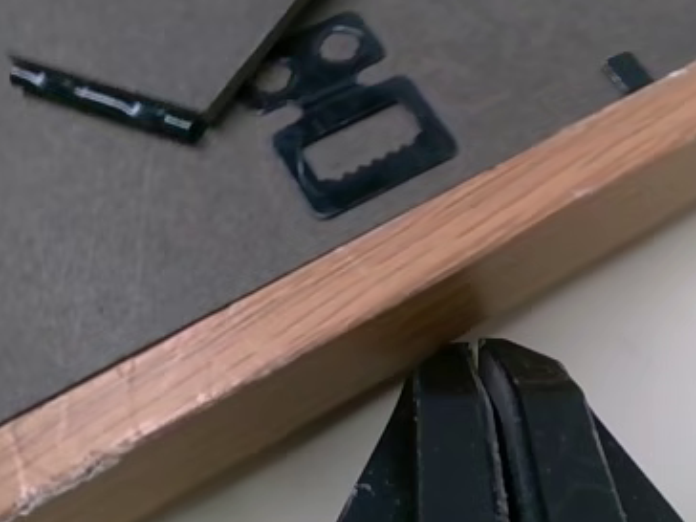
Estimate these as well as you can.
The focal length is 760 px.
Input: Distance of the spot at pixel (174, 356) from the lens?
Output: 83 millimeters.
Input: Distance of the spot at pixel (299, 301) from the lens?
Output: 84 millimeters.
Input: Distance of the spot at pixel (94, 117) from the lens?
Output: 108 millimeters.
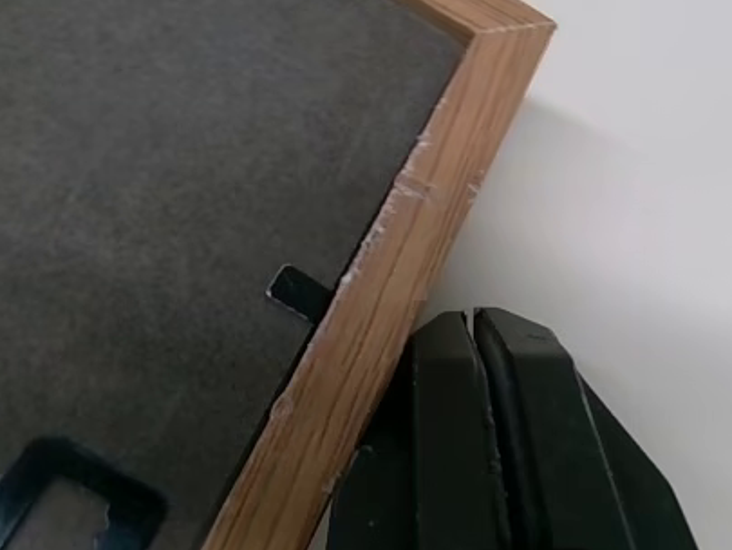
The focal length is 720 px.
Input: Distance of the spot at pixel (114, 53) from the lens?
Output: 91 millimeters.
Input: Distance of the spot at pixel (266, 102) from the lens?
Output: 93 millimeters.
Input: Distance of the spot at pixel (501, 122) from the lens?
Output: 94 millimeters.
